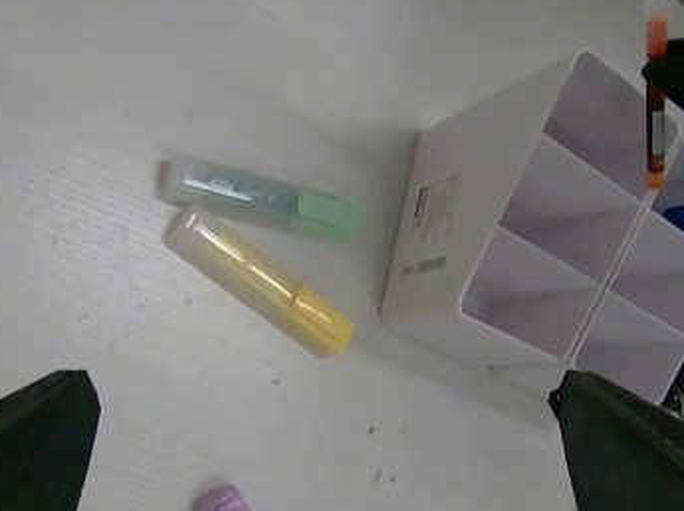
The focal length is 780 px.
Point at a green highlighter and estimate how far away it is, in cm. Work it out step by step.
Position in the image: (238, 193)
Edge pixels: (164, 175), (357, 225)
Span in the image = sqrt((357 - 164)^2 + (225 - 175)^2) = 199 px
True span ≈ 11.5 cm
Distance = focal length * true span / span in the image = 780 * 11.5 / 199 = 45.1 cm
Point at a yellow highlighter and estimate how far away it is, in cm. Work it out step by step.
Position in the image: (199, 236)
Edge pixels: (175, 219), (345, 346)
Span in the image = sqrt((345 - 175)^2 + (346 - 219)^2) = 212 px
True span ≈ 11.6 cm
Distance = focal length * true span / span in the image = 780 * 11.6 / 212 = 42.7 cm
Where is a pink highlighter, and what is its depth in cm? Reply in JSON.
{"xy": [221, 510], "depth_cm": 38.9}
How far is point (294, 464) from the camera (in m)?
0.429
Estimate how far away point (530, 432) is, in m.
0.543
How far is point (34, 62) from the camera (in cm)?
37.2
